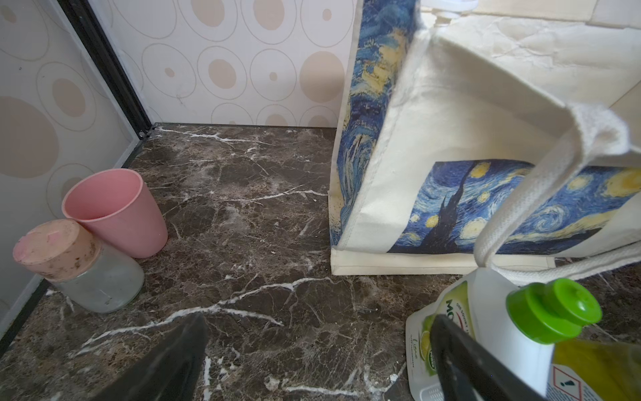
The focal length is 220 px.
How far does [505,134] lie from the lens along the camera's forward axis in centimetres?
15.7

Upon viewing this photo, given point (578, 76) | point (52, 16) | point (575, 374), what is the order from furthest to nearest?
point (52, 16)
point (578, 76)
point (575, 374)

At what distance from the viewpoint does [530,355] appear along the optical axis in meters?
0.138

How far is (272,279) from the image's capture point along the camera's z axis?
31.9cm

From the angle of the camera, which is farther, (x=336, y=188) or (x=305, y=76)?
(x=305, y=76)

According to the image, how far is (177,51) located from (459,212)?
57.5cm

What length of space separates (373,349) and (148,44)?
2.100ft

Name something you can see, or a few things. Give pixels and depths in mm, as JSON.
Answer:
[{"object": "white green-capped bottle", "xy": [513, 333], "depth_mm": 142}]

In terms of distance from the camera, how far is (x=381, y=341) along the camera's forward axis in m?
0.280

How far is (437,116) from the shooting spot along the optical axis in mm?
143

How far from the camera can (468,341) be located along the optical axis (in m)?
0.077

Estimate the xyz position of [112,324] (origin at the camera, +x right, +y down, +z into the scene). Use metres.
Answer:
(-0.250, 0.141, 0.272)

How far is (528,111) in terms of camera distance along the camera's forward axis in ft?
0.403

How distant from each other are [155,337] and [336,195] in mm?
309

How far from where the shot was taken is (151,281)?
306 millimetres

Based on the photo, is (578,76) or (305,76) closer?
(578,76)

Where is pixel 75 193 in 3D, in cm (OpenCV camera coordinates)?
(-28.3, -0.6, 26.2)

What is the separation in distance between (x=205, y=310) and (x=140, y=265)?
4.73 inches
